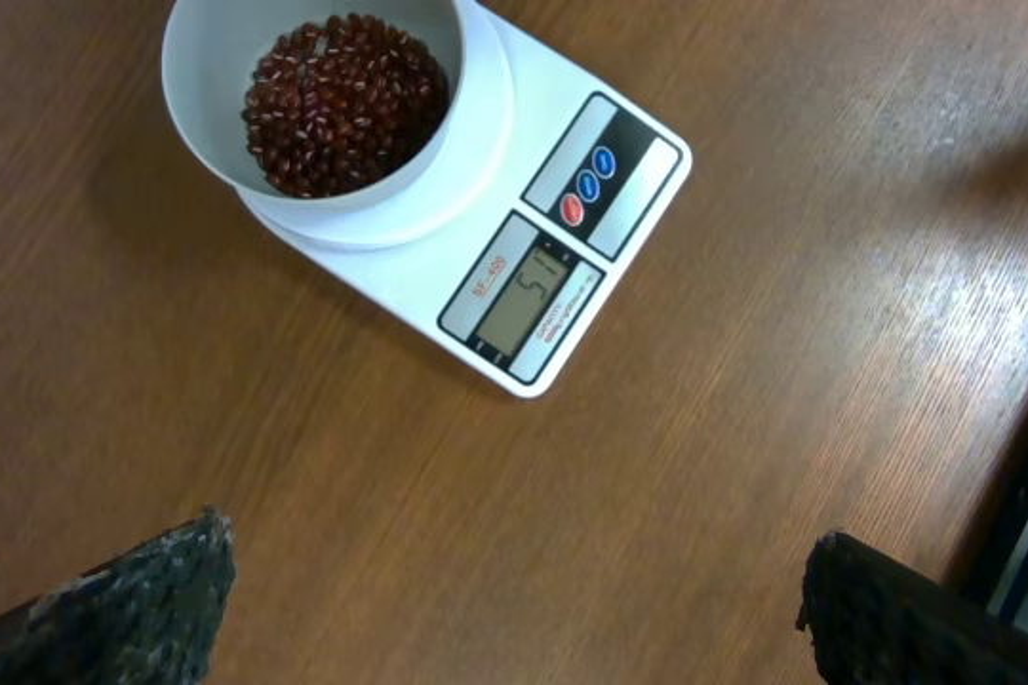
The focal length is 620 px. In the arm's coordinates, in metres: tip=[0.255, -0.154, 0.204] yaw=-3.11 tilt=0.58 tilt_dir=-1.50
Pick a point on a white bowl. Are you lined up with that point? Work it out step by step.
White bowl: at (219, 35)
Spot straight below the gripper: (538, 466)
Gap right in the picture ≈ -0.136 m
Gap up in the picture ≈ 0.185 m
Picture right, in the arm's axes = (cos(yaw), sin(yaw)) = (cos(-3.11), sin(-3.11)) = (-1.000, -0.032)
Picture up, in the arm's axes = (-sin(yaw), cos(yaw)) = (0.032, -1.000)
Move = gap right × picture right + gap up × picture up = -0.136 × (-1.000, -0.032) + 0.185 × (0.032, -1.000) = (0.142, -0.181) m
New position = tip + move = (0.255, -0.154) + (0.142, -0.181) = (0.397, -0.335) m
Length of the move = √(0.142² + (-0.181)²) = 0.230 m
Lined up (within 0.02 m)? 0.230 ≥ 0.02, so no
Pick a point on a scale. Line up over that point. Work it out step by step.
Scale: at (524, 217)
Spot straight below the gripper: (538, 466)
Gap right in the picture ≈ -0.007 m
Gap up in the picture ≈ 0.120 m
Picture right, in the arm's axes = (cos(yaw), sin(yaw)) = (cos(-3.11), sin(-3.11)) = (-1.000, -0.032)
Picture up, in the arm's axes = (-sin(yaw), cos(yaw)) = (0.032, -1.000)
Move = gap right × picture right + gap up × picture up = -0.007 × (-1.000, -0.032) + 0.120 × (0.032, -1.000) = (0.011, -0.120) m
New position = tip + move = (0.255, -0.154) + (0.011, -0.120) = (0.266, -0.274) m
Length of the move = √(0.011² + (-0.120)²) = 0.121 m
Lined up to begin with (within 0.02 m)? 0.121 ≥ 0.02, so no
